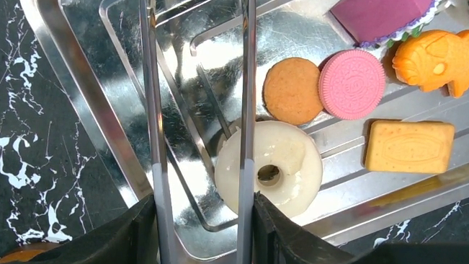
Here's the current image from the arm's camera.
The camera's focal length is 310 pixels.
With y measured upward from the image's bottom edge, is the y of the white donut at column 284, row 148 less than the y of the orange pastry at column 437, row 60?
Yes.

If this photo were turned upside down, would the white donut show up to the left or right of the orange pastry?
Right.

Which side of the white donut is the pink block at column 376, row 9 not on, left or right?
Left.

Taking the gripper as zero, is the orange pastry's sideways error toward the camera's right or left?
Right.

